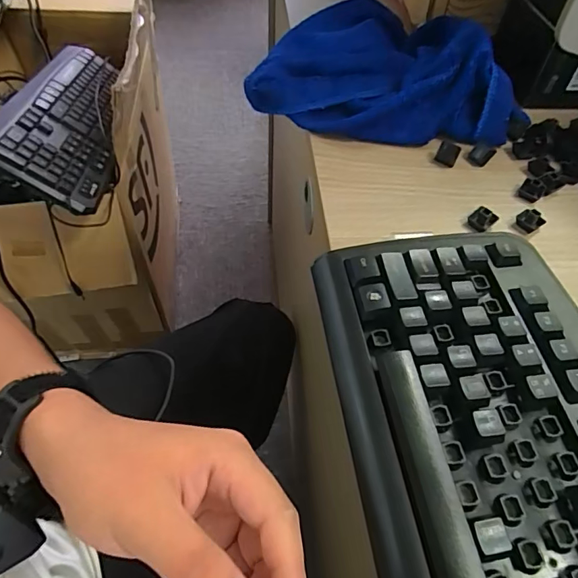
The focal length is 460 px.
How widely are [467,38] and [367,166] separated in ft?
0.46

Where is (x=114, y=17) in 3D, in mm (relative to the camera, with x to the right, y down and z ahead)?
(-363, -566, 955)

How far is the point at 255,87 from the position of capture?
40.6 cm

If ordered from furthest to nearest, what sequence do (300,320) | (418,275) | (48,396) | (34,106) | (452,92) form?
(300,320) > (34,106) > (452,92) > (418,275) > (48,396)

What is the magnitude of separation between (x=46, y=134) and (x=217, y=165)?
2.985 feet

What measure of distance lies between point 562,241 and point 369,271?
17.2 cm

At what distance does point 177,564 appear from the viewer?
7.34 inches

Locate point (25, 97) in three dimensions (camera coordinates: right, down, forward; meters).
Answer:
(-0.371, -0.271, 0.657)

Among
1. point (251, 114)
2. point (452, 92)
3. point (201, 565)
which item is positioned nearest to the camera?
point (201, 565)

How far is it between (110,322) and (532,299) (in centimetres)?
81.1

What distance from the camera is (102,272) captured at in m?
0.72

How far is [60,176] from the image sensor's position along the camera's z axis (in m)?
0.60

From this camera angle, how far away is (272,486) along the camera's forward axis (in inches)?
8.21

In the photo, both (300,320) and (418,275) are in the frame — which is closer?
(418,275)

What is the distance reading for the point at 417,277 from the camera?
28.4 centimetres

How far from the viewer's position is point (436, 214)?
0.35 m

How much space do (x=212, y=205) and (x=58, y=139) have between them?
29.64 inches

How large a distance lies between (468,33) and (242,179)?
44.73 inches

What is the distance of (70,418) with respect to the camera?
9.40 inches

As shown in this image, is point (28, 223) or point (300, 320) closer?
point (28, 223)

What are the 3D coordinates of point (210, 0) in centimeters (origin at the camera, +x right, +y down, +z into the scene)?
(-37.8, -139.3, 217.8)

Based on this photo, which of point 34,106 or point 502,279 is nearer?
point 502,279

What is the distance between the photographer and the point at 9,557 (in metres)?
0.24
